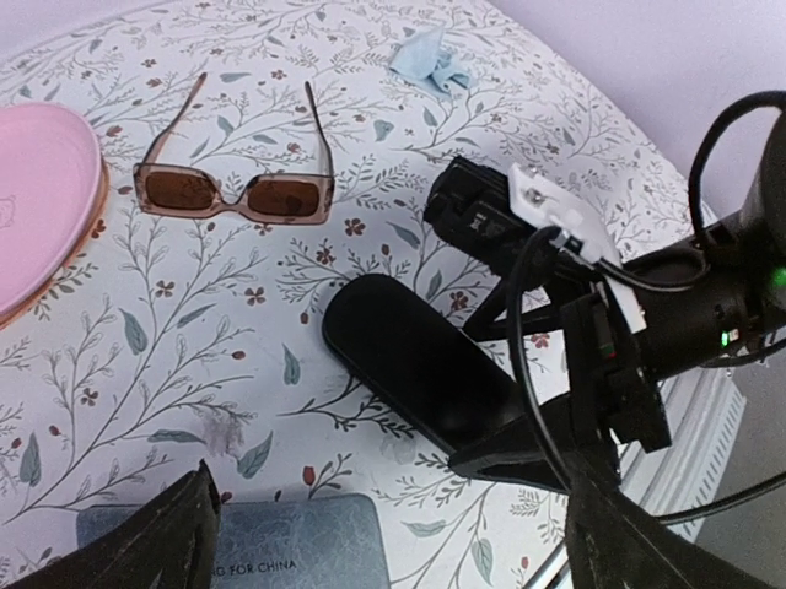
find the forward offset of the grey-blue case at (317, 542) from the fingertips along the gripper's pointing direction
4.5 centimetres

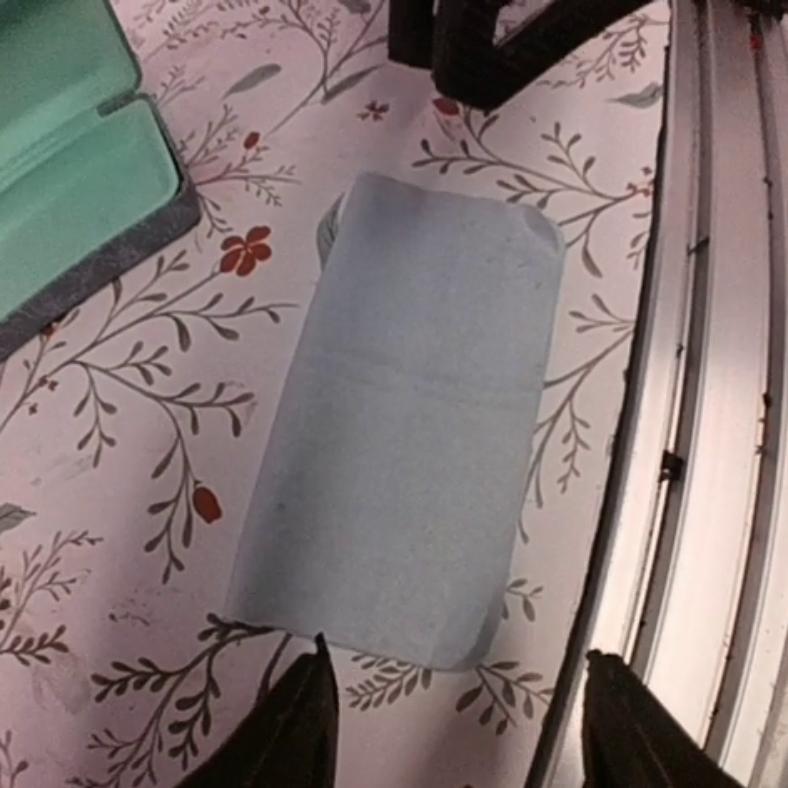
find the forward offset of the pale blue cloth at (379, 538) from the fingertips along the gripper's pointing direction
4.9 centimetres

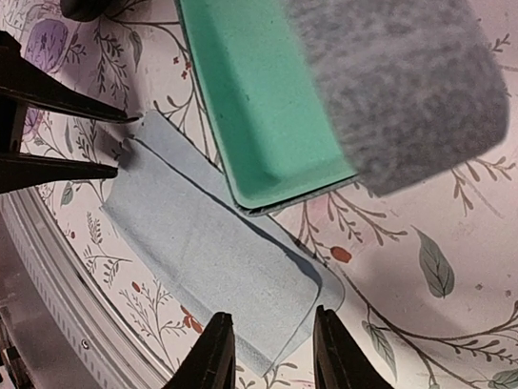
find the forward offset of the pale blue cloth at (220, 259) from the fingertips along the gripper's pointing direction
4.8 centimetres

